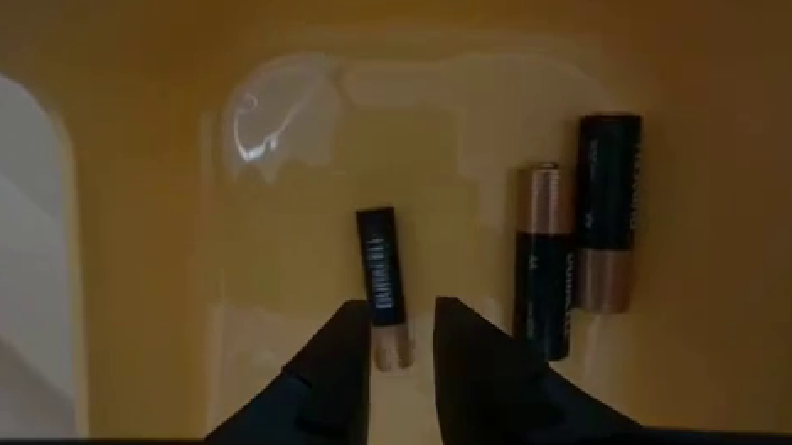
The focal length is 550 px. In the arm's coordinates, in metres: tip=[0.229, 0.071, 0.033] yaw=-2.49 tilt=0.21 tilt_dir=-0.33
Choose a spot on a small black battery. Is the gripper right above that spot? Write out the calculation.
Small black battery: at (381, 287)
Spot straight below the gripper: (391, 271)
Offset right in the picture: about -0.002 m
Offset up in the picture: about -0.005 m
Picture right, in the arm's axes = (cos(yaw), sin(yaw)) = (cos(-2.49), sin(-2.49)) = (-0.795, -0.606)
Picture up, in the arm's axes = (-sin(yaw), cos(yaw)) = (0.606, -0.795)
Move = offset right * picture right + offset up * picture up = -0.002 * (-0.795, -0.606) + (-0.005) * (0.606, -0.795) = (-0.001, 0.005) m
Target = tip + move = (0.229, 0.071) + (-0.001, 0.005) = (0.228, 0.076) m
Distance to move = sqrt((-0.001)^2 + 0.005^2) = 0.005 m
Lined up (within 0.02 m)? 0.005 < 0.02, so yes
